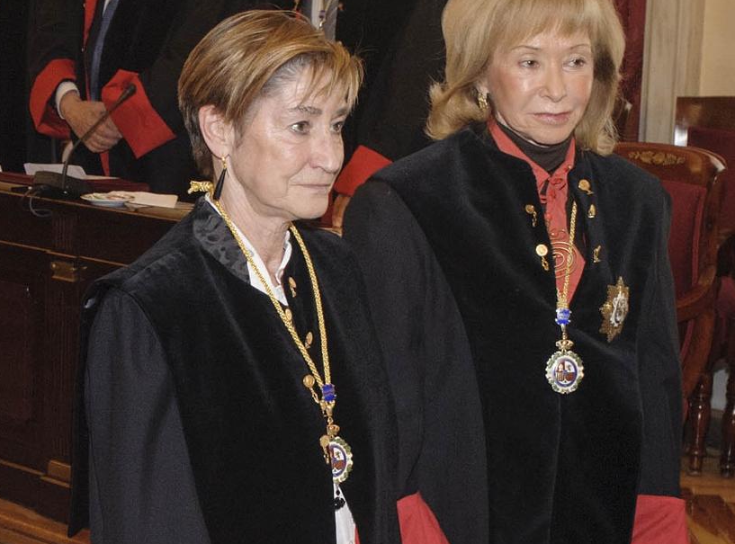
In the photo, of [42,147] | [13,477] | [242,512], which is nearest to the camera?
[242,512]

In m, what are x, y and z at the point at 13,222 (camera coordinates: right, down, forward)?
(-1.06, -0.15, 3.94)

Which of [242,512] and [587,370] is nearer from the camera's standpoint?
[242,512]

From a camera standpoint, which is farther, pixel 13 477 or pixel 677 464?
pixel 13 477

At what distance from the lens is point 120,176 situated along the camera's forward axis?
4809mm

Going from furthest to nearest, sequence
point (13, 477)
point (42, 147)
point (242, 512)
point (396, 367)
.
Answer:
point (42, 147) → point (13, 477) → point (396, 367) → point (242, 512)

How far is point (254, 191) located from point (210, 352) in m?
0.24

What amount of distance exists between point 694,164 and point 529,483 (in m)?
2.30

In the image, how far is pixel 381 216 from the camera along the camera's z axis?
2.22m

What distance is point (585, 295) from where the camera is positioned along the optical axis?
2267 millimetres

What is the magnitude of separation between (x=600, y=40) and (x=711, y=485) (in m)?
3.06

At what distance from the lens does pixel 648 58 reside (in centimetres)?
607

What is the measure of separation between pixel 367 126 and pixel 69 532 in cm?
275

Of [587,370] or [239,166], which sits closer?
[239,166]

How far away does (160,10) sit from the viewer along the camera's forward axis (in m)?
4.67

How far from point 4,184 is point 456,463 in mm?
2311

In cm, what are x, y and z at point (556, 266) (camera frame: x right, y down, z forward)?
(33, -1, 230)

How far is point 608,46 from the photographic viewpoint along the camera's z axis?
2300 mm

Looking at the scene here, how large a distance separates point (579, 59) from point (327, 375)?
0.74m

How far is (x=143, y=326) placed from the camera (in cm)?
173

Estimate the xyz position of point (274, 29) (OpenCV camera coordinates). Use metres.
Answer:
(-0.13, -0.33, 1.82)

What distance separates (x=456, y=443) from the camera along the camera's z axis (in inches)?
87.2

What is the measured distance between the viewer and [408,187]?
88.2 inches
